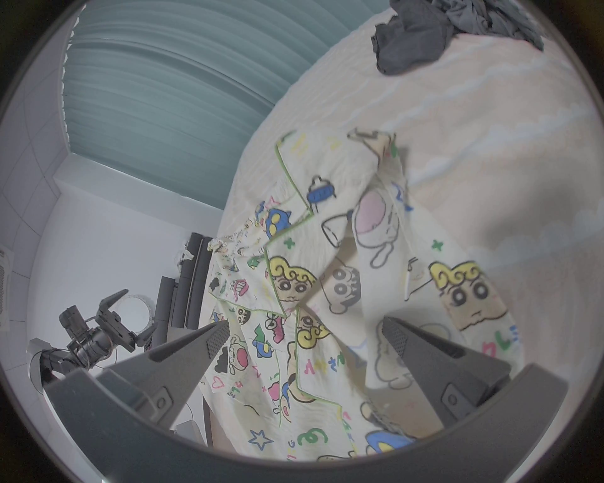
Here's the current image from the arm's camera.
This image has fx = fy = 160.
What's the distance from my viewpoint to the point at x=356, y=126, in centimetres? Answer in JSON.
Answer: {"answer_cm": 17.8}
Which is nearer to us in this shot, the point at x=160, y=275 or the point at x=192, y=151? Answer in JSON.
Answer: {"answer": "point at x=192, y=151"}
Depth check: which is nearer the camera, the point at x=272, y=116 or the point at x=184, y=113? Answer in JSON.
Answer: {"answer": "point at x=272, y=116"}
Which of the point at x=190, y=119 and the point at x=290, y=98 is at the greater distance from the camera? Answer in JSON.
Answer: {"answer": "point at x=190, y=119"}
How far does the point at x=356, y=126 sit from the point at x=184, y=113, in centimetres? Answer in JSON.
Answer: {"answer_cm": 162.0}
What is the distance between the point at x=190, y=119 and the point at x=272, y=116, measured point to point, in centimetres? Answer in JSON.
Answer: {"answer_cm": 94.6}
